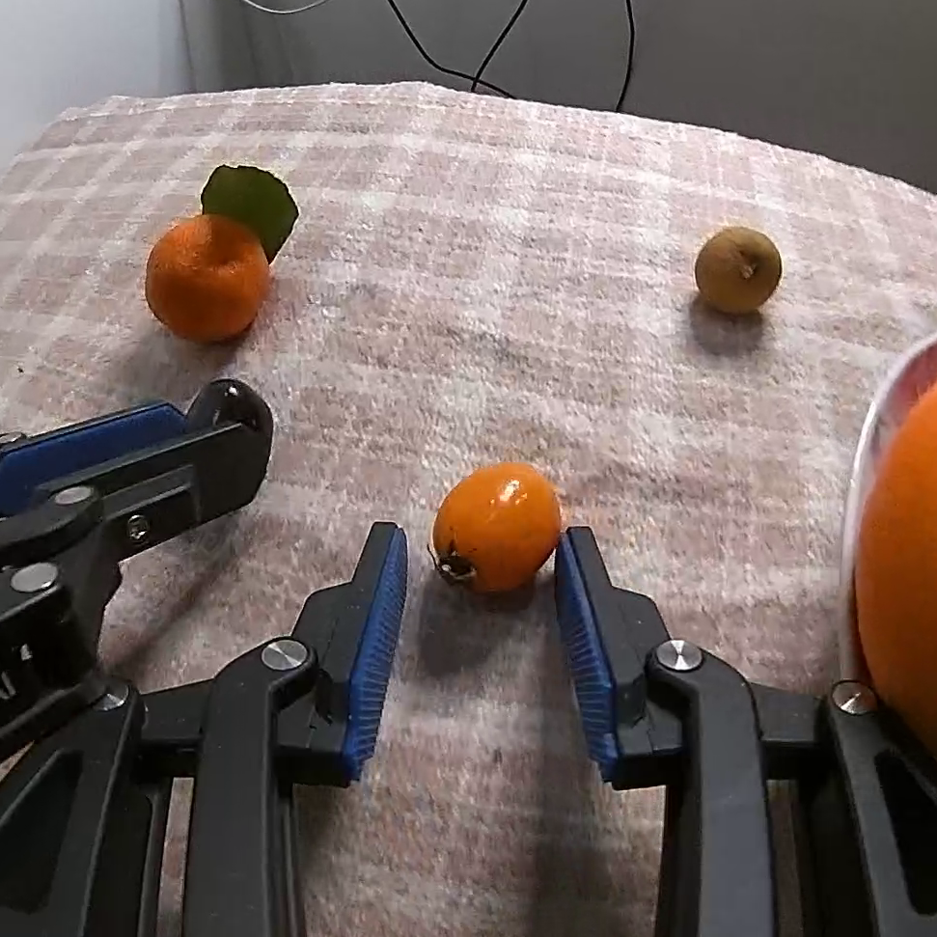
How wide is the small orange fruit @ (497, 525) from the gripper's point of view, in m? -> 0.025 meters.
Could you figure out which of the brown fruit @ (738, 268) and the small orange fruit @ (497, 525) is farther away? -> The brown fruit.
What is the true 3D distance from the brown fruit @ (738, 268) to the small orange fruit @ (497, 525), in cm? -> 10.4 centimeters.
